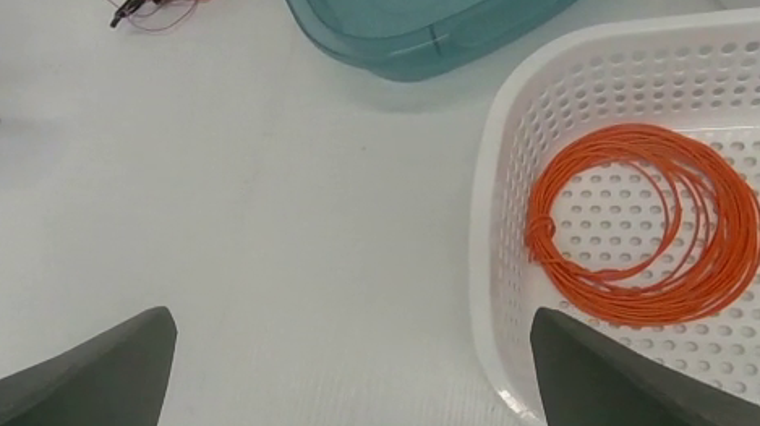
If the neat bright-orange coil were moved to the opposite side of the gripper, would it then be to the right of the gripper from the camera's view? no
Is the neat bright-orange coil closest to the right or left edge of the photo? right
